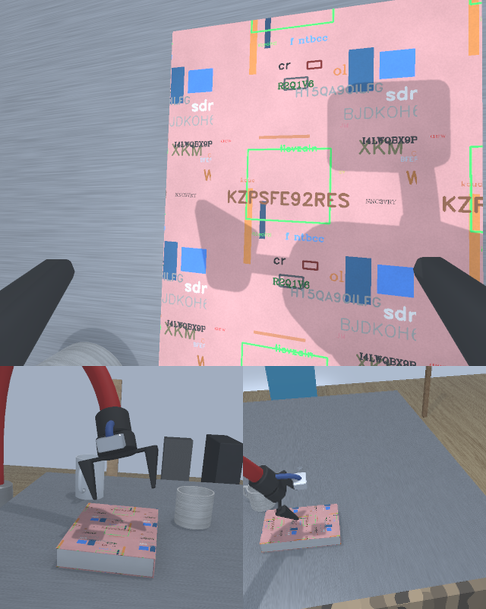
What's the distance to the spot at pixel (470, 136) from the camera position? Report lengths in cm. 12.5 cm
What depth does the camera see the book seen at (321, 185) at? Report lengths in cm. 14.1 cm
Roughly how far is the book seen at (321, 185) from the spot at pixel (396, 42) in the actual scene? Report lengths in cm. 7.9 cm
